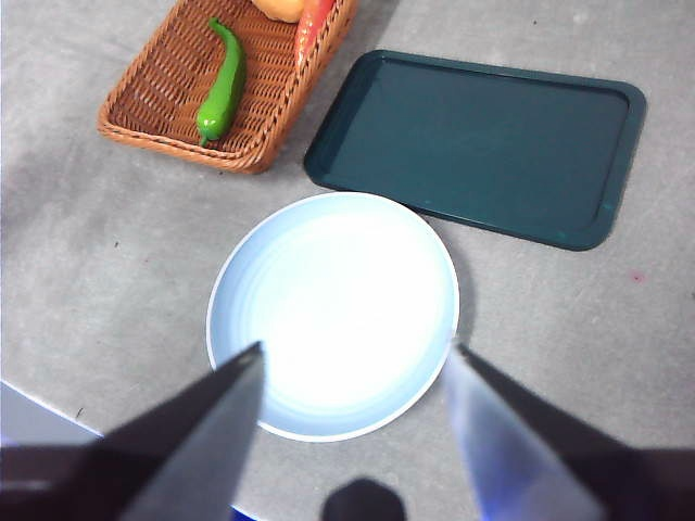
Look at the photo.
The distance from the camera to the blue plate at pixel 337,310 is 15.3 in.
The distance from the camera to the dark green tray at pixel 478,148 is 16.5 in.
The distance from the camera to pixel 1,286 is 18.9 in.
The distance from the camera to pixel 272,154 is 17.4 in.
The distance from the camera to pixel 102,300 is 17.6 in.
